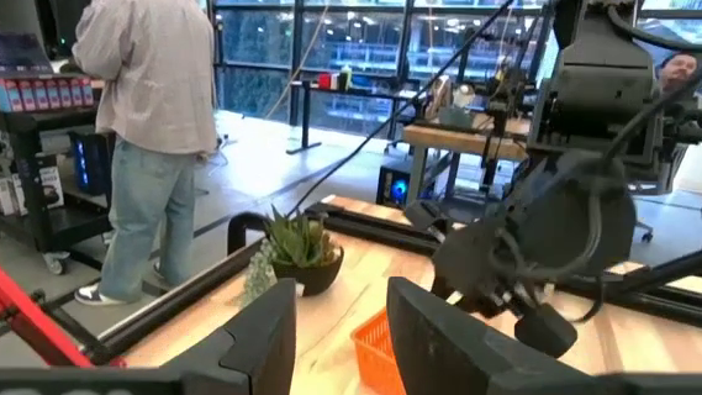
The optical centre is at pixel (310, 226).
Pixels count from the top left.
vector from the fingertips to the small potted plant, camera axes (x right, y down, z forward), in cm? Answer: (-1.6, 2.0, 39.6)
